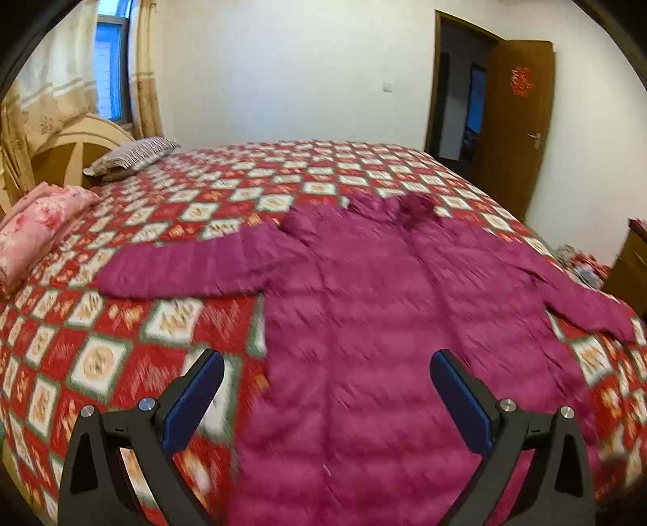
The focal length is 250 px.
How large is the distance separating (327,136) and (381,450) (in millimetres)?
2269

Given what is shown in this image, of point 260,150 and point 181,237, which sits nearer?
point 181,237

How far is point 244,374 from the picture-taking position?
229mm

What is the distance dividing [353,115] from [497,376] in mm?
2247

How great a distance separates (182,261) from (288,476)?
343mm

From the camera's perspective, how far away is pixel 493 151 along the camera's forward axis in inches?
75.89

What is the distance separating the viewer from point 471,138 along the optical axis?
10.337 ft

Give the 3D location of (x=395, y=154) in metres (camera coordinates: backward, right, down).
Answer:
(-1.023, 0.319, -0.576)

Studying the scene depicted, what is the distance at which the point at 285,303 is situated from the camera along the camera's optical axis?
283mm

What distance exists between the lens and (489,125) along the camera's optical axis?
185.9 cm

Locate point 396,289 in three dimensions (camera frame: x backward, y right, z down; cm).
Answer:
(-30.7, 8.8, 1.4)

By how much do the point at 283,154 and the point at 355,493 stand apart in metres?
1.082

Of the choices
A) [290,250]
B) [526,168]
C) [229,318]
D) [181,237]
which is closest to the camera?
[229,318]

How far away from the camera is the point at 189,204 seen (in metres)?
0.550

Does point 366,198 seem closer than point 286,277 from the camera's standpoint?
No

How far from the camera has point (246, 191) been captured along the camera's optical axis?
0.607 meters

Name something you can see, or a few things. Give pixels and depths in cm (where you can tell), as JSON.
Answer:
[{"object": "magenta quilted jacket", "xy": [387, 323], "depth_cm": 26.8}, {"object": "brown door", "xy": [517, 121]}, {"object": "curved headboard", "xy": [77, 149]}, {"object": "striped pillow", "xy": [134, 155], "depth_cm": 90.9}, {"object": "folded pink quilt", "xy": [36, 234]}, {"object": "curtain", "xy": [48, 93]}]

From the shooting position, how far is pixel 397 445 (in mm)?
169
